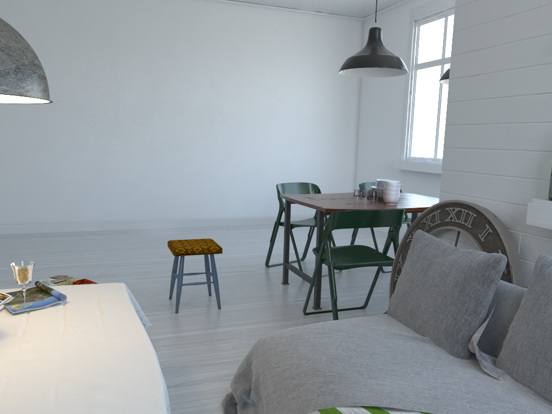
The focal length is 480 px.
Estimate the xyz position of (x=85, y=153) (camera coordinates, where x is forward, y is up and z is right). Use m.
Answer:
(7.29, 0.94, -2.90)

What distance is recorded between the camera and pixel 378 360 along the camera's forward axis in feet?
6.83

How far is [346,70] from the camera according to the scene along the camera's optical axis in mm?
4715

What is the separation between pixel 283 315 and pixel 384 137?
190 inches

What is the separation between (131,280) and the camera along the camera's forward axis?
16.3ft

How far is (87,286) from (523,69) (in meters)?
2.58

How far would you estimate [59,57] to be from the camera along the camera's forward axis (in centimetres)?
696

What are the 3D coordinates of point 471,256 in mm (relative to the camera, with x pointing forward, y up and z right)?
(2276, -194, 933)

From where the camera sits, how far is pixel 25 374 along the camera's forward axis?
60.1 inches

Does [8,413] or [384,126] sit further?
[384,126]

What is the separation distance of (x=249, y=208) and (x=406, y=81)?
130 inches

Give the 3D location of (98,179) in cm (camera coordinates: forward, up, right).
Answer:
(741, 56, -274)

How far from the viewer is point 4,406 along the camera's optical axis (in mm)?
1347

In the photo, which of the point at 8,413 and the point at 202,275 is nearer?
the point at 8,413

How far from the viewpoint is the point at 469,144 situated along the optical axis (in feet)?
9.78

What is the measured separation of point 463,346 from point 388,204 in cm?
237

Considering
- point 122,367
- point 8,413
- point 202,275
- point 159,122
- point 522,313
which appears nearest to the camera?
point 8,413

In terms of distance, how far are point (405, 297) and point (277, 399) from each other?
2.84 feet

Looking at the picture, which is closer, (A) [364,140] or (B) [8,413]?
(B) [8,413]

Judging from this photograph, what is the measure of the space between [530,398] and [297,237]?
18.5 ft

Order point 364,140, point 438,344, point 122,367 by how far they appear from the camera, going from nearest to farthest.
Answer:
1. point 122,367
2. point 438,344
3. point 364,140

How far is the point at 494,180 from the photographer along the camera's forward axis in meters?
2.81

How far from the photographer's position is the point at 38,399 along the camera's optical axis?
1.38 meters
